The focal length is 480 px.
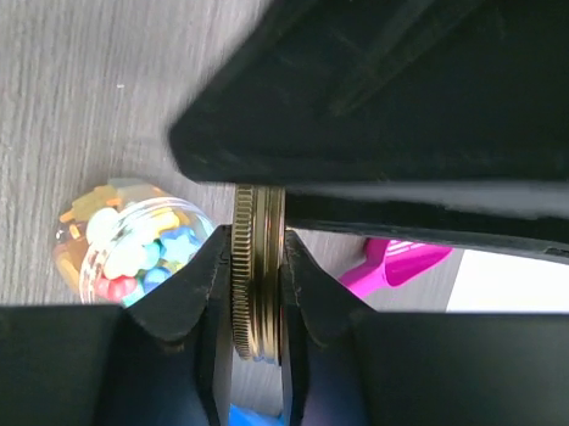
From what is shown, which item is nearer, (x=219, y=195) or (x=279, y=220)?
(x=279, y=220)

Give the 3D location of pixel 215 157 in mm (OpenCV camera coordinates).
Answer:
(-12, -10, 82)

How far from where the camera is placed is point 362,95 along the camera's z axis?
2.69 inches

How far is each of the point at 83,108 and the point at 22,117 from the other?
0.107 feet

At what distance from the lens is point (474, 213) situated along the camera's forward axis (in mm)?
98

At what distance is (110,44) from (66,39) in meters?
0.024

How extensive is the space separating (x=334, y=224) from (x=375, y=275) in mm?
354

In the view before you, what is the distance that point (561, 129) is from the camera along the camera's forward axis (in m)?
0.053

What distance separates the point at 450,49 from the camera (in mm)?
62

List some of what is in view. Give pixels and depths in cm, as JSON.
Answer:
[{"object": "gold ribbed lid", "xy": [265, 254], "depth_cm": 12.1}]

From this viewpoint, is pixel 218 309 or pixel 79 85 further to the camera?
pixel 79 85

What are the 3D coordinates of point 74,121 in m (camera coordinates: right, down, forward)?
(-0.119, -0.052, 0.262)

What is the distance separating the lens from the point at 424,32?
6.4 cm

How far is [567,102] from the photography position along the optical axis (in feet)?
0.175

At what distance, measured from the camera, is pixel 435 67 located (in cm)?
6.3

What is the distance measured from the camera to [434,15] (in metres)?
0.063

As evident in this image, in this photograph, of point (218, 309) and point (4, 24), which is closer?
point (218, 309)
